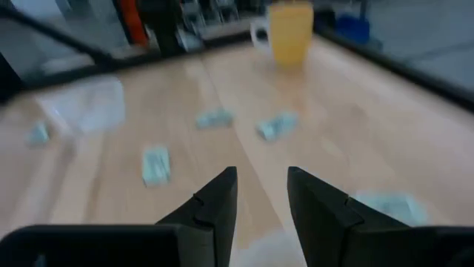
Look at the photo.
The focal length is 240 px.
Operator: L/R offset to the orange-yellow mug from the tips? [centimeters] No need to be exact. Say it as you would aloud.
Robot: right: seven centimetres
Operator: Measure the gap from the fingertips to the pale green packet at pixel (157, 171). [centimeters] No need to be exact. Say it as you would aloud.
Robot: twenty-two centimetres
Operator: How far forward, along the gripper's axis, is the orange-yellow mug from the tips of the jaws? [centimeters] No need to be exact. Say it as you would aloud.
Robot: thirty-six centimetres
